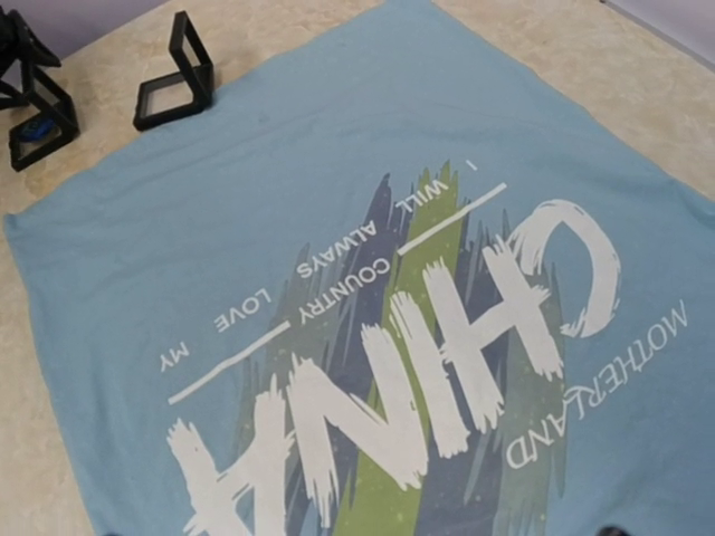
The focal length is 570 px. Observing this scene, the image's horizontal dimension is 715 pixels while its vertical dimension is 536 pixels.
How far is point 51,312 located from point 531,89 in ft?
1.44

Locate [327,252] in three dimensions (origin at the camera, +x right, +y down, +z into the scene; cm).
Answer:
(-1.8, -1.1, 41.1)

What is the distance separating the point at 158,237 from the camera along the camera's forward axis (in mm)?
449

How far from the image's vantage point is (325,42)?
0.55m

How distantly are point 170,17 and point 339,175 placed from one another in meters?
0.37

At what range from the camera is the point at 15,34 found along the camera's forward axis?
50.5 centimetres

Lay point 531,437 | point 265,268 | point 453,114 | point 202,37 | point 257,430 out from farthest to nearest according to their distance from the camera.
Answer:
point 202,37
point 453,114
point 265,268
point 257,430
point 531,437

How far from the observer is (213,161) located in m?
0.48

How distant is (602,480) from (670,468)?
0.04 meters

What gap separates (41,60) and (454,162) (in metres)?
0.44

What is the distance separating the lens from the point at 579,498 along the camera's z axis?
0.29 meters

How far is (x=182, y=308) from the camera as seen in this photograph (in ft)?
1.34

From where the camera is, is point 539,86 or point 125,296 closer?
point 125,296

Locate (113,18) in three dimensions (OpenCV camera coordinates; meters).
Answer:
(-0.319, -0.333, 0.691)

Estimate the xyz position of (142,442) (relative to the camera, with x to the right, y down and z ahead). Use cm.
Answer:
(-13.9, 11.6, 35.6)

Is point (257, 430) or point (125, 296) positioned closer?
point (257, 430)

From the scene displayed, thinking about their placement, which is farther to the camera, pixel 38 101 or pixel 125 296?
pixel 38 101

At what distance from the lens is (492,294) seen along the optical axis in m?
0.37

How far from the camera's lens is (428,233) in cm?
40.4

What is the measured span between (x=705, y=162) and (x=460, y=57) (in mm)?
232

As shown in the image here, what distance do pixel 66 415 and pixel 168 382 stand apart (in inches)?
3.24

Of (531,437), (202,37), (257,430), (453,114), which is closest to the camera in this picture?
(531,437)

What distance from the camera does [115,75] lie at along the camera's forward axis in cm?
59.5
